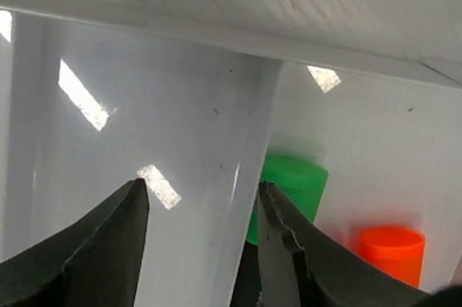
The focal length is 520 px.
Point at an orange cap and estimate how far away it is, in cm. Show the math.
Location: (395, 249)
Endpoints: (356, 248), (423, 259)
Size in pixels = √((423 - 356)² + (259 - 248)²) = 68 px
Physical size ≈ 2.6 cm
Depth = focal length × physical size / size in pixels = 520 × 2.6 / 68 = 19.9 cm
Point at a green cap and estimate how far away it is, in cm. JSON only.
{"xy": [299, 179], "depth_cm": 18.7}
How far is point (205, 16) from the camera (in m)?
0.185
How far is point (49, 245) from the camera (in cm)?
9.5
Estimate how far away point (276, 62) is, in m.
0.191
